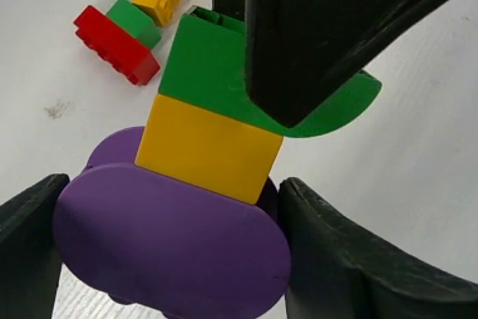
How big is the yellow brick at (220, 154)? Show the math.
True span ≈ 2.9 cm
Opposite edges: (146, 129), (268, 170)
Span in the image = √((268 − 146)² + (170 − 129)²) = 129 px
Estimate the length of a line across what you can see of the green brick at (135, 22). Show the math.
True span ≈ 4.1 cm
Opposite edges: (114, 5), (158, 41)
Span in the image = √((158 − 114)² + (41 − 5)²) = 57 px
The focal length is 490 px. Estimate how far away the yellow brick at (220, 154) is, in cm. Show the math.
Distance = focal length × true span ÷ span in the image = 490 × 2.9 ÷ 129 = 11.0 cm
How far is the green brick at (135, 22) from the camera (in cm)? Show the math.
Distance = focal length × true span ÷ span in the image = 490 × 4.1 ÷ 57 = 35.2 cm
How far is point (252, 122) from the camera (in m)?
0.108
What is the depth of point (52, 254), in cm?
12.9
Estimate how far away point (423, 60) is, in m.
0.337
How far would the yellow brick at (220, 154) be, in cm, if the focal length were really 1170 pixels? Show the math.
Distance = focal length × true span ÷ span in the image = 1170 × 2.9 ÷ 129 = 26.3 cm
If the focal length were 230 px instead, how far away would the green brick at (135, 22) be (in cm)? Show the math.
Distance = focal length × true span ÷ span in the image = 230 × 4.1 ÷ 57 = 16.5 cm
